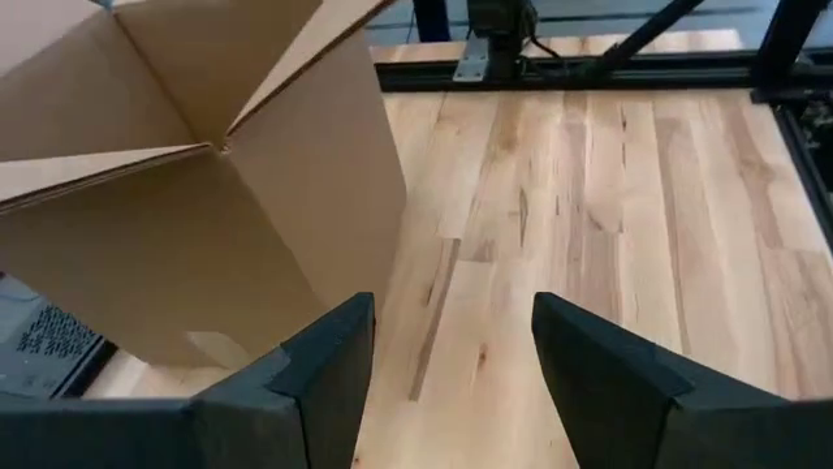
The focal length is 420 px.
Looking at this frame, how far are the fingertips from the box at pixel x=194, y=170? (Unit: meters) 0.175
